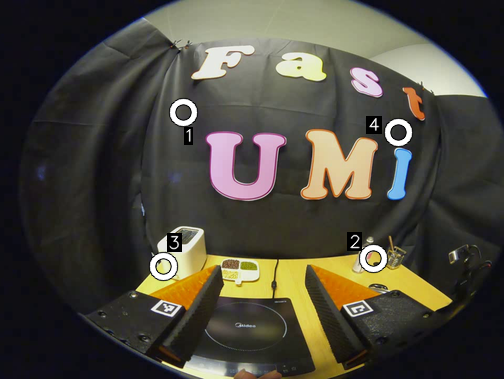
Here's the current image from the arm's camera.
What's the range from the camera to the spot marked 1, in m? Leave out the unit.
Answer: 0.609
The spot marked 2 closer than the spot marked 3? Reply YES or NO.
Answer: NO.
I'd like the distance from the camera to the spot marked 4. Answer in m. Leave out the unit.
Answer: 0.531
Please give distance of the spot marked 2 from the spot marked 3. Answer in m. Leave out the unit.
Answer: 0.927
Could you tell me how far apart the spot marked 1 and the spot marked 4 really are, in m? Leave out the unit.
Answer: 0.997
